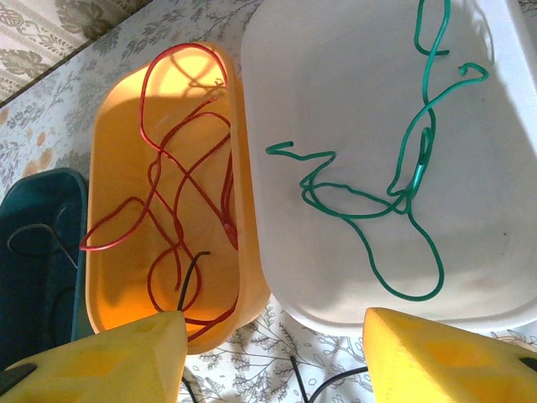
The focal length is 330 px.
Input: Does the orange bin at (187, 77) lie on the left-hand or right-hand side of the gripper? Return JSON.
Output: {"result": "left"}
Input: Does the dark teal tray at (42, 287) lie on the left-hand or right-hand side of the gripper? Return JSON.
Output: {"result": "left"}
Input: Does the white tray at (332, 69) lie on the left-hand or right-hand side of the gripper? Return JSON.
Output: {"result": "right"}
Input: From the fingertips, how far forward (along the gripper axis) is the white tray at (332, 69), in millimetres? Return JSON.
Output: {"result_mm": 228}
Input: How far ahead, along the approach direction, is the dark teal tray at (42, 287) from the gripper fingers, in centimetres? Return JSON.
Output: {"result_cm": 24.6}
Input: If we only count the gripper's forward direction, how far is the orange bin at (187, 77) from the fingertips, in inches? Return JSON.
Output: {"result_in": 10.2}
